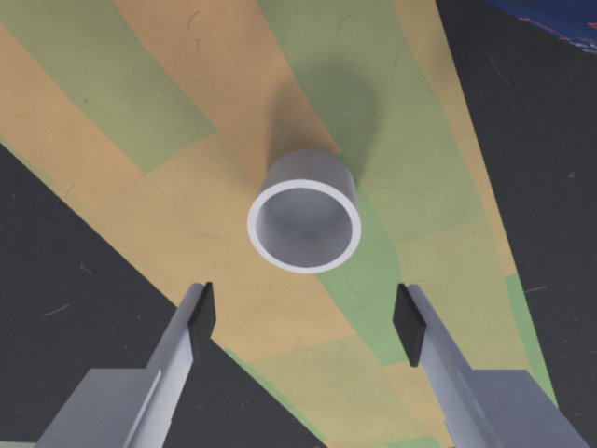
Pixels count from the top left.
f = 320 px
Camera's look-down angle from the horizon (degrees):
55°
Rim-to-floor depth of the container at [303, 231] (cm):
2.8cm
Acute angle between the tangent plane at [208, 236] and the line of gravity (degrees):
90°
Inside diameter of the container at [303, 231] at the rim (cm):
4.2cm
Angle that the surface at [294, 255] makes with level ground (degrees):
88°
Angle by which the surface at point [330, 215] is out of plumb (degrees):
90°
